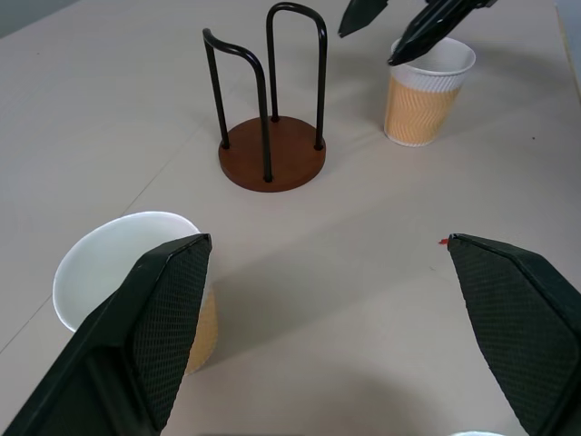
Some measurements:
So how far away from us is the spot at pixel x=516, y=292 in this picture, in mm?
About 73 millimetres from the camera.
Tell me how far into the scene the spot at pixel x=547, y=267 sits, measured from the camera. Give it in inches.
Looks like 2.9 inches.
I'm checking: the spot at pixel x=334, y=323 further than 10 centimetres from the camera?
yes
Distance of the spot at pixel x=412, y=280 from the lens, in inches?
Around 10.4 inches.
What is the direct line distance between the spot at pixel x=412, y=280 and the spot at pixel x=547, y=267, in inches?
They're about 7.8 inches apart.
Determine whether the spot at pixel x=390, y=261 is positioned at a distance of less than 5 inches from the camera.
no
